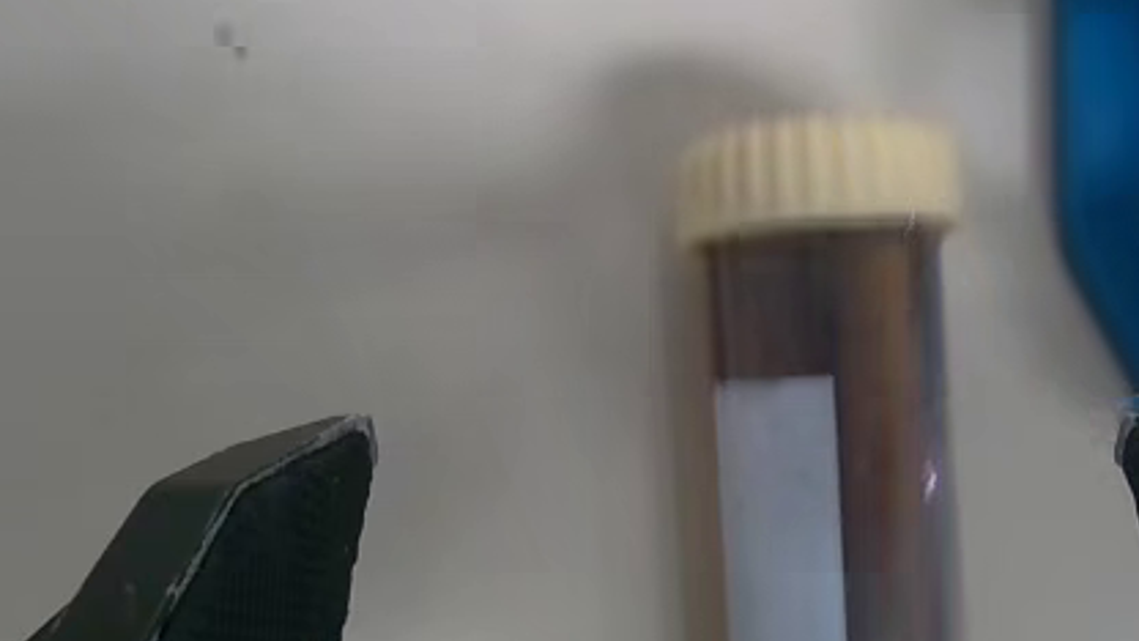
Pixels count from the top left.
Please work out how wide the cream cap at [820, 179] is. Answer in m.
0.014 m
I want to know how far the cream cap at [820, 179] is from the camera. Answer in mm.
130 mm
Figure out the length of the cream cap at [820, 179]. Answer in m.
0.035 m
